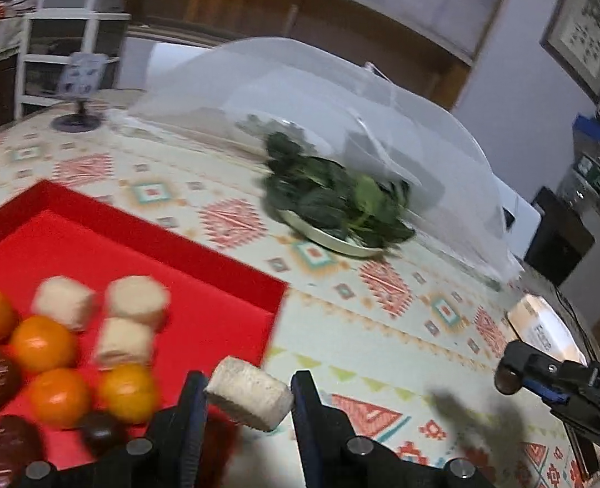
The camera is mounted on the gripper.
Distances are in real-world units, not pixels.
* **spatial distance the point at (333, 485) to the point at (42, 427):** 158 millimeters
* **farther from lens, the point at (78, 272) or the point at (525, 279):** The point at (525, 279)
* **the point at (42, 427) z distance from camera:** 121 millimeters
